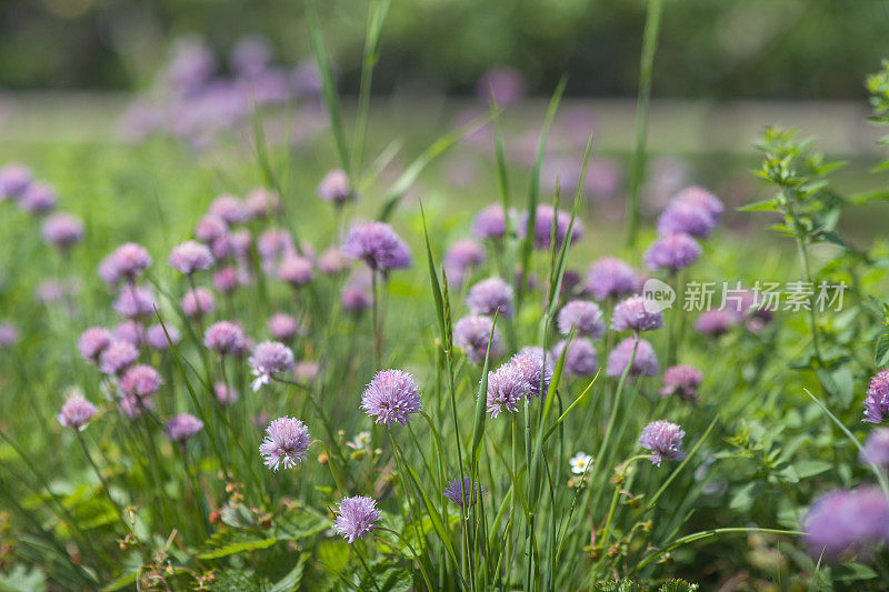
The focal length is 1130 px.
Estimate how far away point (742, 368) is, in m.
0.69
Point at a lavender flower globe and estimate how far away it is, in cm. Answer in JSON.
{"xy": [377, 247], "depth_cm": 56.0}
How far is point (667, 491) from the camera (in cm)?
59.5
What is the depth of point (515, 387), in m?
0.47
